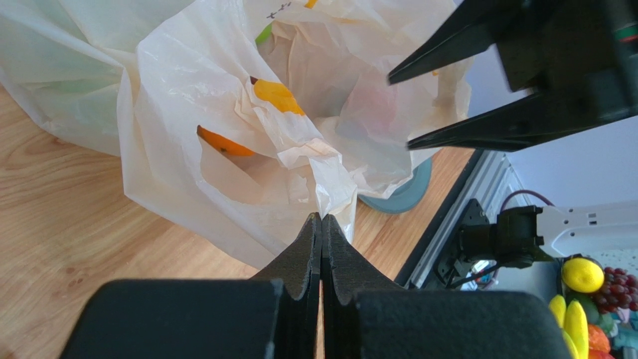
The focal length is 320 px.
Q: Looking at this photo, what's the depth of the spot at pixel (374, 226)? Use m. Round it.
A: 0.48 m
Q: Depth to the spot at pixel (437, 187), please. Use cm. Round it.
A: 59 cm
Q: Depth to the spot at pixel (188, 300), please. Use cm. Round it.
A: 3 cm
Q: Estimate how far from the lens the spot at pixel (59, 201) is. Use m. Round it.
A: 0.27 m
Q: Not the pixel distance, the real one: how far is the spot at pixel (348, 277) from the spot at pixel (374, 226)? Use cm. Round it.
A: 40 cm
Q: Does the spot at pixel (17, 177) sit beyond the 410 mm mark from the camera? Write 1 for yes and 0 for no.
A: 0
